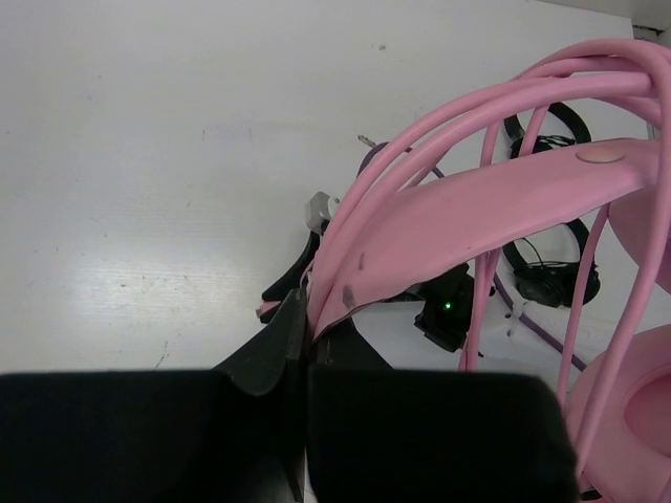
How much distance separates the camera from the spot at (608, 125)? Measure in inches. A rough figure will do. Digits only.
29
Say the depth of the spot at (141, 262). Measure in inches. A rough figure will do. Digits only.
21
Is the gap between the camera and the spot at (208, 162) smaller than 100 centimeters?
yes
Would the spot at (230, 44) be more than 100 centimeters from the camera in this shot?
no
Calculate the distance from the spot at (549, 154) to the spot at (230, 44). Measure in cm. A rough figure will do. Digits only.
61
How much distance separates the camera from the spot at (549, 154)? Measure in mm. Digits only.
108
